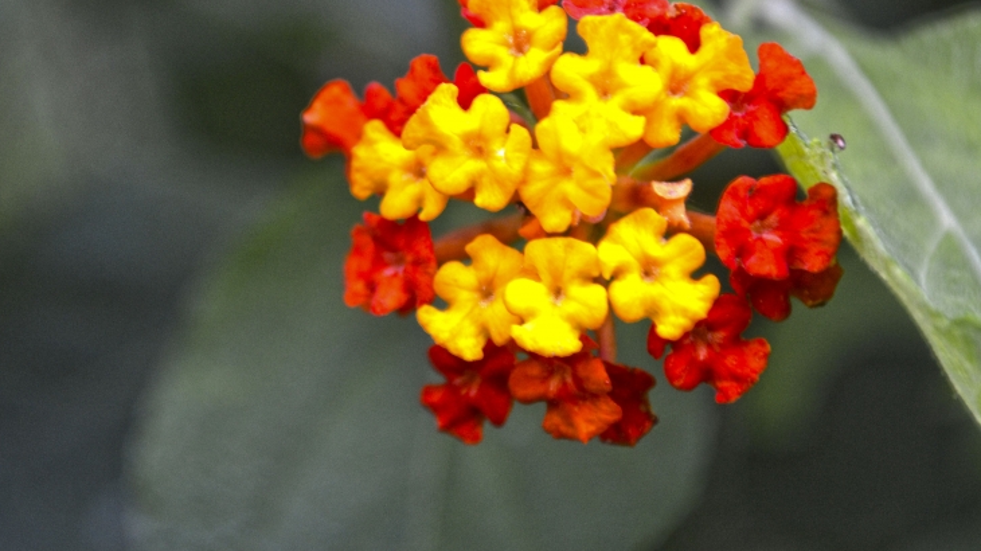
Q1. Where along the depth axis is the green leaf at [363, 430], counting from the camera?
A1. About 6.2 inches.

Q2. Where along the depth axis is pixel [956, 83], counting from the camera?
A2. About 5.3 inches.

Q3. Where along the depth axis is pixel [65, 419], counting from the camera?
A3. About 7.8 inches.

Q4. Where along the depth axis is the cluster of yellow florets at [557, 171], counting from the camera?
A4. About 4.1 inches.

Q5. Where along the depth axis is pixel [559, 356], counting from the camera?
A5. About 4.1 inches.

Q6. Where along the depth axis is the flower cluster at [577, 192], counting from the camera?
A6. About 4.1 inches.

Q7. From where this photo was taken, how far away is pixel [235, 93]?
A7. About 8.8 inches.

Q8. Let me check the distance from the cluster of yellow florets at [557, 171] to the green leaf at [363, 430].
A8. About 2.3 inches.

